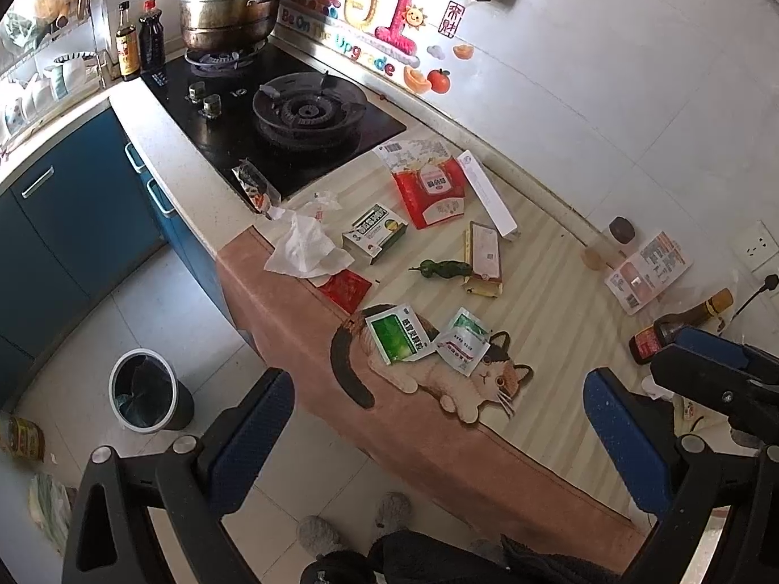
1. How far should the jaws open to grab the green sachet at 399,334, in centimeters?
7.0 cm
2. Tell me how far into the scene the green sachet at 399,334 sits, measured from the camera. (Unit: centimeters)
44.8 cm
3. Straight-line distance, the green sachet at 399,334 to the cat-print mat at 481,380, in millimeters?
132 mm
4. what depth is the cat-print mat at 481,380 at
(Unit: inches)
18.1 in
